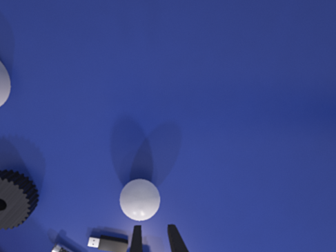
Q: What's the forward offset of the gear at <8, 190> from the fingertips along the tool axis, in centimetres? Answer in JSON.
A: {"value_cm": 8.6}
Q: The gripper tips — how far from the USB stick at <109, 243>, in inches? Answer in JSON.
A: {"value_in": 5.7}
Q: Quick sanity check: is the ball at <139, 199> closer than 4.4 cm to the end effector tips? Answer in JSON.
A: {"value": false}
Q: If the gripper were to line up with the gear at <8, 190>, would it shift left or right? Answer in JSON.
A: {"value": "left"}
